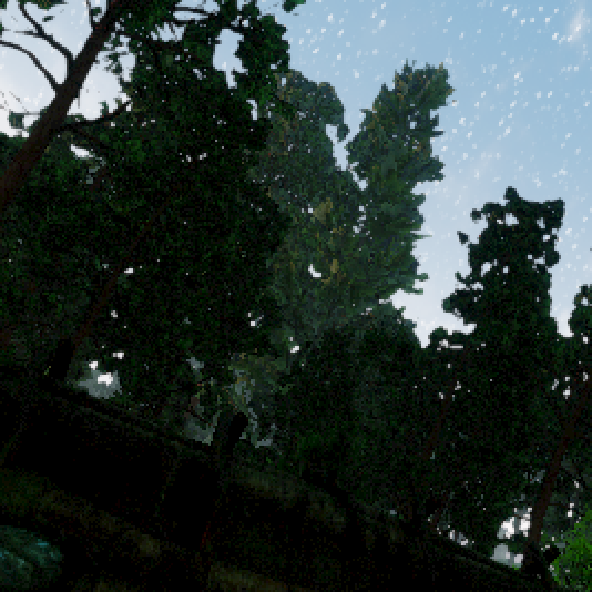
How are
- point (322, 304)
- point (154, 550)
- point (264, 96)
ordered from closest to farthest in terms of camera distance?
point (154, 550) → point (264, 96) → point (322, 304)

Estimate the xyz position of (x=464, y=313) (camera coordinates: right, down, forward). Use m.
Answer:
(12.95, 1.41, 53.40)

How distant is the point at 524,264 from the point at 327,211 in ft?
107

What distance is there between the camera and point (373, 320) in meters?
72.3

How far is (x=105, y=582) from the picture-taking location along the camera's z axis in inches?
201

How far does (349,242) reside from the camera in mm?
78523

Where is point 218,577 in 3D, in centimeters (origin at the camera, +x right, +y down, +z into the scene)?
(-62, 226, 558)

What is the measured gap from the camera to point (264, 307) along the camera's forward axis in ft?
155

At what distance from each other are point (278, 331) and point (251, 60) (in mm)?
36459

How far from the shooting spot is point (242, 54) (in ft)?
135

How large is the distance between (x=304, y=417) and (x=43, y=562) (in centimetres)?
4183

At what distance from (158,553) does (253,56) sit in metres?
38.5

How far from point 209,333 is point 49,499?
34.2 m

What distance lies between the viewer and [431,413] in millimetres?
49815

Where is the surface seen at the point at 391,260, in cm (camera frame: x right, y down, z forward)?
(1086, -365, 7976)

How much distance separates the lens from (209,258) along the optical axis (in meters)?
39.9

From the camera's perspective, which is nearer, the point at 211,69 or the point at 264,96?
the point at 264,96

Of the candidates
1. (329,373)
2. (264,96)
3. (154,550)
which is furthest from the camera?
(329,373)

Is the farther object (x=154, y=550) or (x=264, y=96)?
(x=264, y=96)

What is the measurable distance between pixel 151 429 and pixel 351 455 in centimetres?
1621

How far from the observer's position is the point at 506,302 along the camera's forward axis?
145 ft

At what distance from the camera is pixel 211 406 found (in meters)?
45.6
